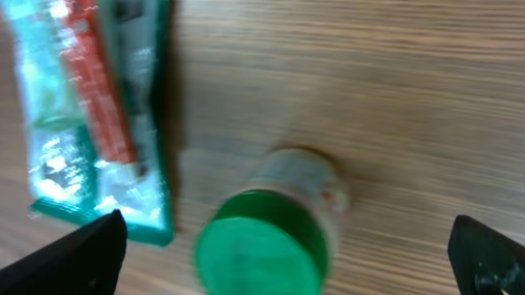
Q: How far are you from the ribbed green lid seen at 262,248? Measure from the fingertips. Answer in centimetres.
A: 6.3 centimetres
